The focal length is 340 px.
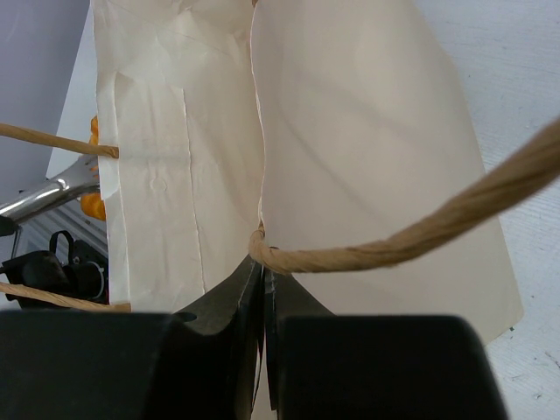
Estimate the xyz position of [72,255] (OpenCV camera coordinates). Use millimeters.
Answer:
(-405, 79, 660)

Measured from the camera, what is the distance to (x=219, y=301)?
8.6cm

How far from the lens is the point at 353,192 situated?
12.91 inches

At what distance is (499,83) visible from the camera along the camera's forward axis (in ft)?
1.10

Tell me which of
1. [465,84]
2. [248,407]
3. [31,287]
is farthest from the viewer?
[31,287]

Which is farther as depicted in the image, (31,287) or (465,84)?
(31,287)

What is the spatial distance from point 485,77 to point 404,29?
9.5 cm

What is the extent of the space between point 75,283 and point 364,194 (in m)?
0.49

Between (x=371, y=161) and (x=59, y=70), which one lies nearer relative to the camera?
(x=371, y=161)

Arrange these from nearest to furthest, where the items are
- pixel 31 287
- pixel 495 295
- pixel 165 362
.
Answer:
pixel 165 362 < pixel 495 295 < pixel 31 287

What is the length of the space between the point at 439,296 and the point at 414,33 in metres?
0.27

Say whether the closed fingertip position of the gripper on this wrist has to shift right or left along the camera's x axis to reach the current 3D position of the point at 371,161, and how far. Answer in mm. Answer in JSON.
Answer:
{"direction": "right", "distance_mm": 95}

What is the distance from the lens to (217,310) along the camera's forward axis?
0.262 ft

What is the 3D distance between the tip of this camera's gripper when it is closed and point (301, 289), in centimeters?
5.5

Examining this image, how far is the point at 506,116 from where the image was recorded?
0.33 m

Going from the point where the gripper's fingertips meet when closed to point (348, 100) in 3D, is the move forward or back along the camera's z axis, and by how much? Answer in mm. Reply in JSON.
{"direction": "forward", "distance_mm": 185}

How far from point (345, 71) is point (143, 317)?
0.35m

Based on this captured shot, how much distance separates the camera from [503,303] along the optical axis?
0.33m

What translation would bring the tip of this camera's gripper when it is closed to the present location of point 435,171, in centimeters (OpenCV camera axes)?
(15.9, -6.0, 18.6)

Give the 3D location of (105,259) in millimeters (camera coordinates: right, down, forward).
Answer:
(-320, 81, 624)

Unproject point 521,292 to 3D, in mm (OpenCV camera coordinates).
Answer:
(230, 74, 323)

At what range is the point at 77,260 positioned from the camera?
653mm

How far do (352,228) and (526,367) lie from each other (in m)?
0.21

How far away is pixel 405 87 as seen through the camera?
0.34m

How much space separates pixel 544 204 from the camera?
12.41 inches

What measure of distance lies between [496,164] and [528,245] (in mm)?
82

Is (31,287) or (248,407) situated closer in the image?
(248,407)
